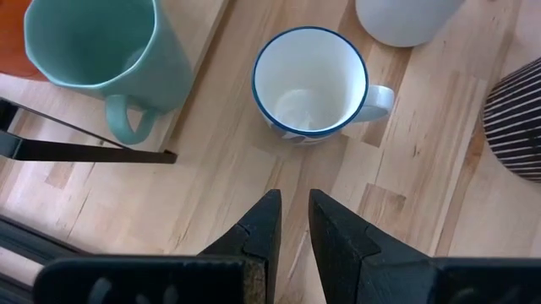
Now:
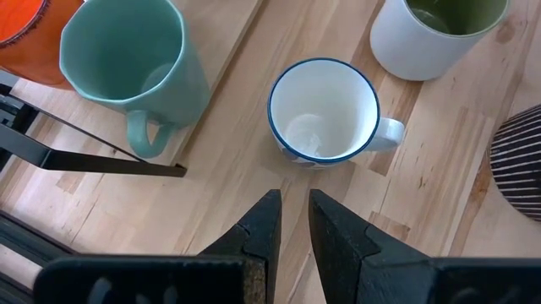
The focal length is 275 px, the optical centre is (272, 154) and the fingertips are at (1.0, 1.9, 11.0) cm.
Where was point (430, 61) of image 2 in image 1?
[418, 24]
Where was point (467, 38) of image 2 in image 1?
out of view
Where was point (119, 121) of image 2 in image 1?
[99, 108]
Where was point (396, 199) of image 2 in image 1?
[390, 170]
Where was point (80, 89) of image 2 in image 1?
[52, 77]
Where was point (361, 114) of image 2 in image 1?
[349, 83]
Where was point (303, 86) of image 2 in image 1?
[289, 57]
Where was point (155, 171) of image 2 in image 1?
[144, 159]
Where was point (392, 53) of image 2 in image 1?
[378, 19]
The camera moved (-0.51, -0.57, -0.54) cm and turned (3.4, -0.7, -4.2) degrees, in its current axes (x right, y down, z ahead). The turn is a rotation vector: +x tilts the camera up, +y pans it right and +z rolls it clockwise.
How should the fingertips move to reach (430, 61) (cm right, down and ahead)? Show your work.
Match in image 1: (418, 24)
Lens distortion: small
Without the rotation = (418, 24) rotated by (-3.4, 0.7, 4.2) degrees = (427, 53)
Parallax in y = 53 - 61 = -8 px, too small to triangulate
Depth ≈ 26.6 cm
Right of the camera ≈ 15.5 cm
Down from the camera ≈ -9.2 cm
Offset = (right, down, depth) - fingertips = (15.5, -9.2, 26.6) - (1.0, 1.9, 11.0) = (14.5, -11.1, 15.6) cm
Is that point where the fingertips would close? no
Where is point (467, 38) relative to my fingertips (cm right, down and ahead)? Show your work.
Match in image 1: out of view, so can't triangulate
Depth ≈ 23.0 cm
Right of the camera ≈ 16.6 cm
Down from the camera ≈ -9.9 cm
Offset = (right, down, depth) - fingertips = (16.6, -9.9, 23.0) - (1.0, 1.9, 11.0) = (15.6, -11.8, 12.0) cm
Is that point where the fingertips would close? no
